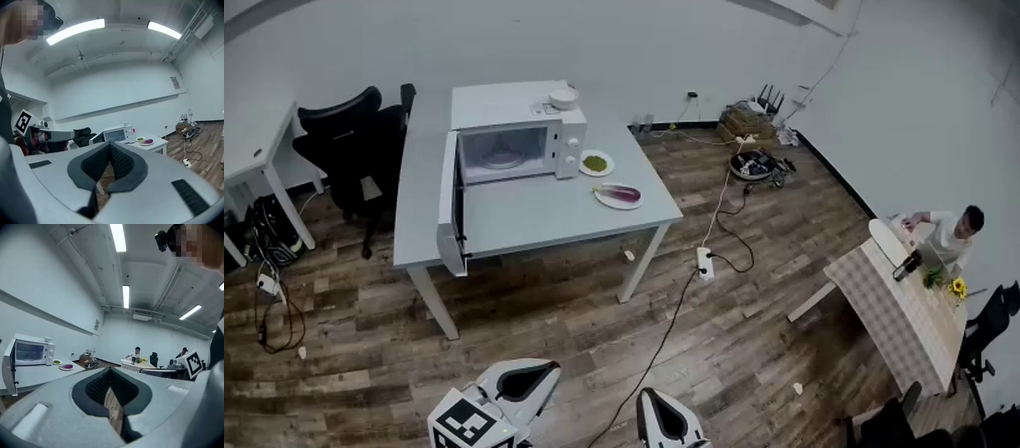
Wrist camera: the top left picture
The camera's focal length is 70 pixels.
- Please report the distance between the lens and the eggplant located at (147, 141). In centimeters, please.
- 71.9 centimeters
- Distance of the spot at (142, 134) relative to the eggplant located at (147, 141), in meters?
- 0.367 meters
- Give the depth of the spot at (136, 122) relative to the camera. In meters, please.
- 2.014 meters
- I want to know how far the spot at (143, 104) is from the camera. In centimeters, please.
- 206.1 centimeters
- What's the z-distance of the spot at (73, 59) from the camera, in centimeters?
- 166.3 centimeters
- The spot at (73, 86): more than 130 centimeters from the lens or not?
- yes
